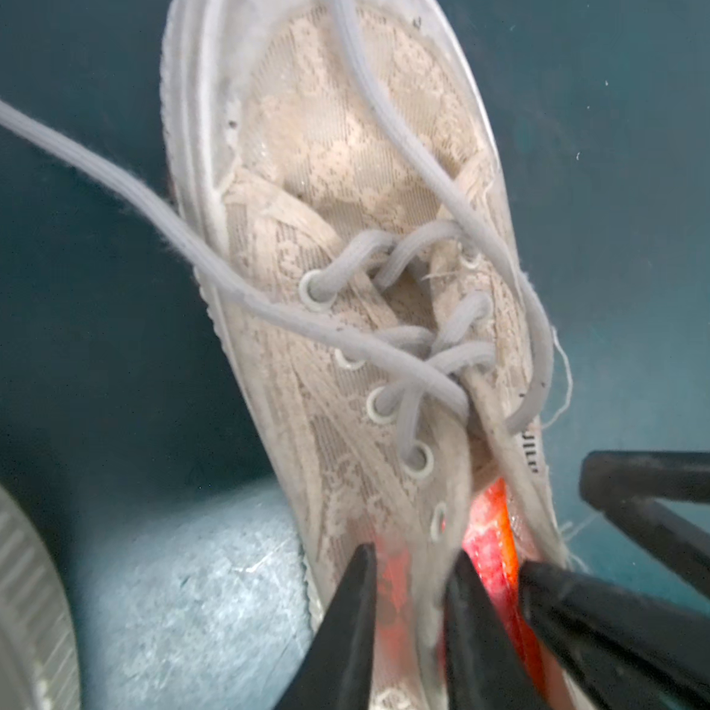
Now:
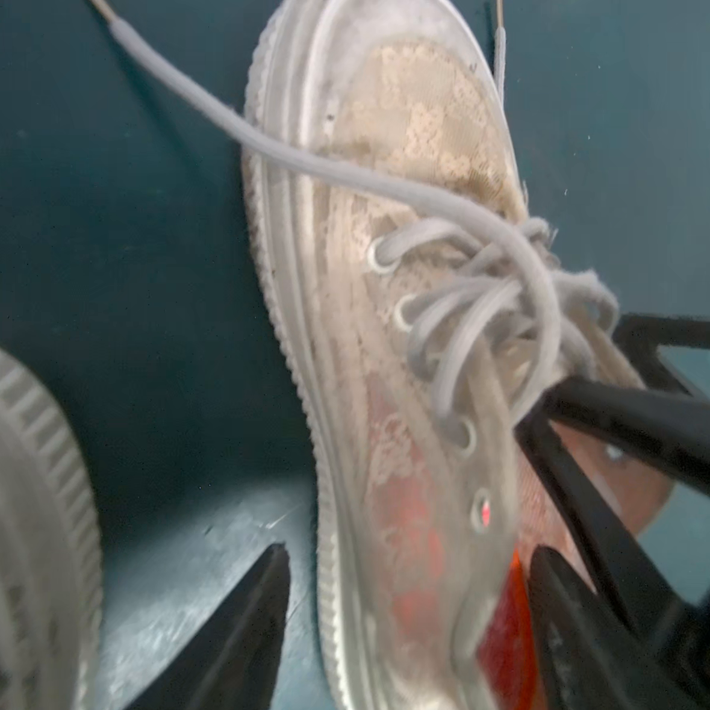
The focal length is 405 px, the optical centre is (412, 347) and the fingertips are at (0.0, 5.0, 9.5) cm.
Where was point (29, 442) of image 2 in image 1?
out of view
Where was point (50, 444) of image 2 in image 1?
out of view
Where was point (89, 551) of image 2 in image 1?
[46, 629]
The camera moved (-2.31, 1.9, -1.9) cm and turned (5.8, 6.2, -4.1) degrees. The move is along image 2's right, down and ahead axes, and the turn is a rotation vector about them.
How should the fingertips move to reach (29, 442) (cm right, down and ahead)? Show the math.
In image 1: out of view, so can't triangulate
Estimated depth ≈ 8.8 cm
Right of the camera ≈ -8.3 cm
Down from the camera ≈ 1.9 cm
Offset = (right, down, depth) - fingertips = (-8.3, 1.9, 8.8) - (0.0, 5.0, 9.5) = (-8.3, -3.1, -0.7) cm
If I closed now, would that point be between the fingertips? no
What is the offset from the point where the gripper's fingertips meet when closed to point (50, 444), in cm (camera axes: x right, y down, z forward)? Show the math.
In image 1: out of view, so can't triangulate
Estimated depth ≈ 9.4 cm
Right of the camera ≈ -8.5 cm
Down from the camera ≈ 2.1 cm
Offset = (right, down, depth) - fingertips = (-8.5, 2.1, 9.4) - (0.0, 5.0, 9.5) = (-8.5, -2.9, -0.1) cm
If I closed now, would that point be between the fingertips? no
